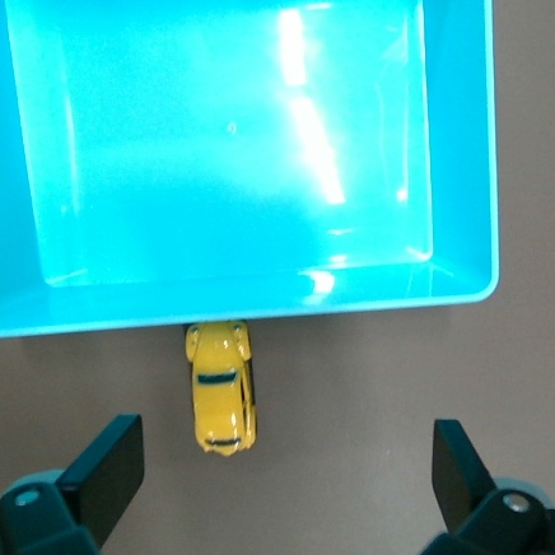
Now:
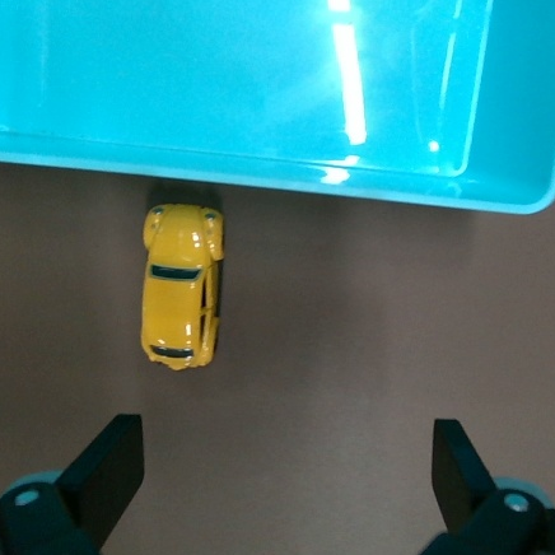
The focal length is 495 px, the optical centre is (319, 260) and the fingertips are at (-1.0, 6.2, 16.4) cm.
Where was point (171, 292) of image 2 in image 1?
[215, 394]
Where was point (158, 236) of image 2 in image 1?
[198, 350]
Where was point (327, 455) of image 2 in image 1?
[363, 504]
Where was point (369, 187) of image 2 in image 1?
[357, 299]
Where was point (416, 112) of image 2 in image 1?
[387, 216]
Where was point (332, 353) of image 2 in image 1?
[352, 418]
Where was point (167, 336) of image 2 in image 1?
[217, 429]
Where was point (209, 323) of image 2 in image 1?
[249, 413]
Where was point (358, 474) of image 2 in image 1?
[392, 515]
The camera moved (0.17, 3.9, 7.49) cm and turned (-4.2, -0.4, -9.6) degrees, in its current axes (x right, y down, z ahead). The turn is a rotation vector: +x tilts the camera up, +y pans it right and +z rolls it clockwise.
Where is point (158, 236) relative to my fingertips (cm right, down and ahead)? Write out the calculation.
Same point in image 1: (198, 350)
Lens distortion: small
Corrected for the turn = (198, 350) rotated by (4.2, 0.4, 9.6) degrees = (193, 292)
Shift in y = 292 - 236 = 56 px
Pixels from centre = 292 - 260 = 32 px
Depth = (focal length * move down - pixels from centre * move ahead) / shift = (495 * 3.9 - 32 * 7.49) / 56 = (1930.5 - 239.68) / 56 = 1690.82 / 56 = 30.2 cm
Right of the camera = (x - centre x) * depth / focal length = (158 - 319) * 30.2 / 495 = -9.8 cm
Down from the camera = (y - centre y) * depth / focal length = (236 - 260) * 30.2 / 495 = -1.5 cm
Offset = (right, down, depth) - fingertips = (-9.8, -1.5, 30.2) - (-1.0, 6.2, 16.4) = (-8.8, -7.7, 13.8) cm
Between the fingers? no
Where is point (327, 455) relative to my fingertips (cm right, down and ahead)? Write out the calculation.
Same point in image 1: (363, 504)
Lens distortion: small, but the parallax is too slight for a reliable depth
Estimated depth ~ 35.0 cm
Right of the camera = (x - centre x) * depth / focal length = (327 - 319) * 35.0 / 495 = 0.6 cm
Down from the camera = (y - centre y) * depth / focal length = (455 - 260) * 35.0 / 495 = 13.8 cm
Offset = (right, down, depth) - fingertips = (0.6, 13.8, 35.0) - (-1.0, 6.2, 16.4) = (1.6, 7.6, 18.6) cm
Between the fingers? no
